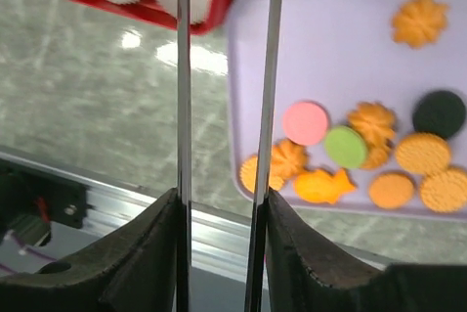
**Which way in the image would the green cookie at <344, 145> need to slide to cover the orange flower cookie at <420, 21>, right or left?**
Right.

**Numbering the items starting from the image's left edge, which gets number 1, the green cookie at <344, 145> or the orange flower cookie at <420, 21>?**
The green cookie.

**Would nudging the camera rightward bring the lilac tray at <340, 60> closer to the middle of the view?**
Yes.

